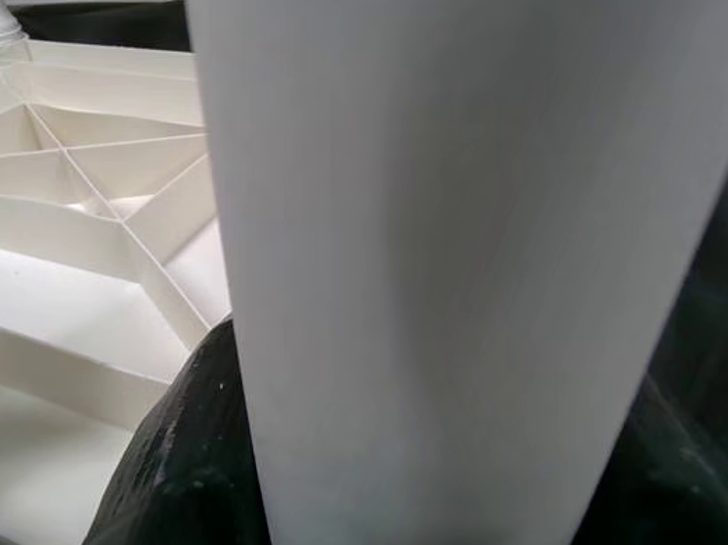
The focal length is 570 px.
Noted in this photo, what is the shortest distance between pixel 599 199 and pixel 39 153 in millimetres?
311

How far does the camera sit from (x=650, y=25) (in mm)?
44

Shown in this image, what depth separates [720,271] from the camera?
258 millimetres

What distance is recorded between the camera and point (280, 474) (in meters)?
0.059

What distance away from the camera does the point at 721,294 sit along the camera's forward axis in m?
0.245

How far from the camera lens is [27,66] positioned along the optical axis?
15.86 inches

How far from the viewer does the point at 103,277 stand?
253mm

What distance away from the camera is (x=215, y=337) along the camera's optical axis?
2.79 inches

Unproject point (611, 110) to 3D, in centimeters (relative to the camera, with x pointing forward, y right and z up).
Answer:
(4.7, 2.1, 1.4)

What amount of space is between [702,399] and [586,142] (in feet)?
0.604

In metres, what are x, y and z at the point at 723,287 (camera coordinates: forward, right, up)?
(0.248, 0.155, -0.006)

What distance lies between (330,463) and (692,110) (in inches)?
1.81

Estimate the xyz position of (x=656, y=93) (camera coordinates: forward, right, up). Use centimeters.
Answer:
(4.7, 2.4, 1.5)

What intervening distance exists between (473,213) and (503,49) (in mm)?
14

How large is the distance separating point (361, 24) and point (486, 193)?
18 millimetres

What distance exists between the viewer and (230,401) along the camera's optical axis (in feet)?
0.203

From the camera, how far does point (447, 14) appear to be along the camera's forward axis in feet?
0.144

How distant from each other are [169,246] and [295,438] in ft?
0.734
